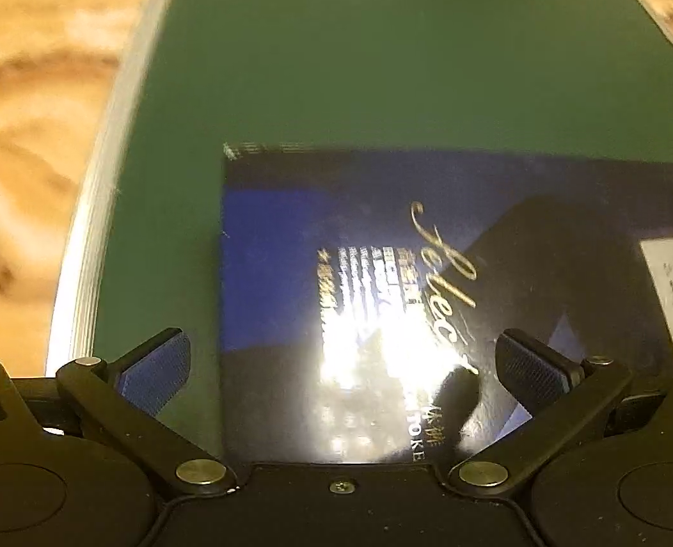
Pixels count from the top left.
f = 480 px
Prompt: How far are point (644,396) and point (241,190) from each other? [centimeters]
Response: around 15.2 centimeters

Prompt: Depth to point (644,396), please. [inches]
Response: around 3.2 inches

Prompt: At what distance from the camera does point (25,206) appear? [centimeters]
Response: around 24.3 centimeters

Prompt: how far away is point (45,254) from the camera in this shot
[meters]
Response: around 0.231 meters

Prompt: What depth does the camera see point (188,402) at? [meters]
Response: around 0.202 meters

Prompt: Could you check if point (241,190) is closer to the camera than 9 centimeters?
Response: no

